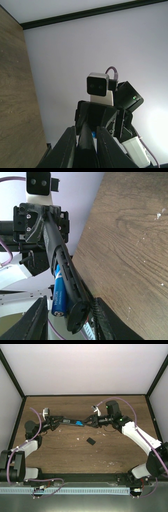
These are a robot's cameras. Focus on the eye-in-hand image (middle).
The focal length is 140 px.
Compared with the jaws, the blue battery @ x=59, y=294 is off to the left.
